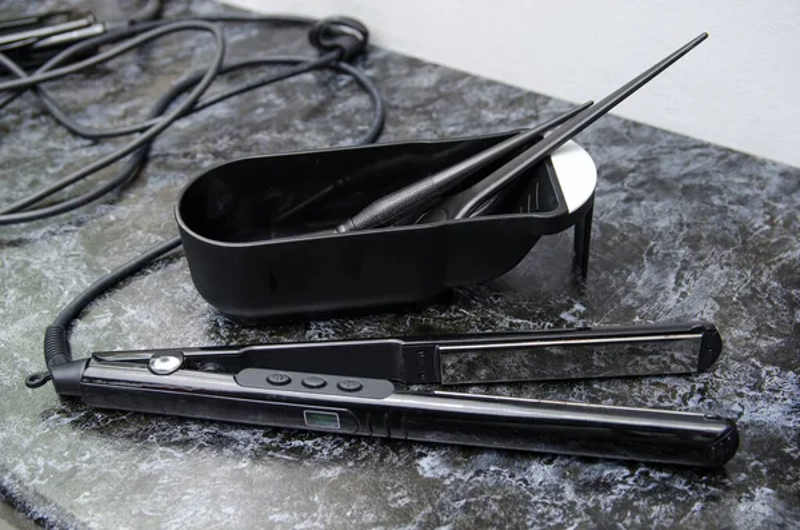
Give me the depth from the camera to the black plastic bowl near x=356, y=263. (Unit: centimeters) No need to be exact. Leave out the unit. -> 59
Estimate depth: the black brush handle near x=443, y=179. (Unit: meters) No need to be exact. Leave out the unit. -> 0.62
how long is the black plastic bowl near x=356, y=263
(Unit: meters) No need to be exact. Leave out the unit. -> 0.18
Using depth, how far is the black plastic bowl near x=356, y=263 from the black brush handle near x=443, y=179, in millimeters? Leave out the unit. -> 63
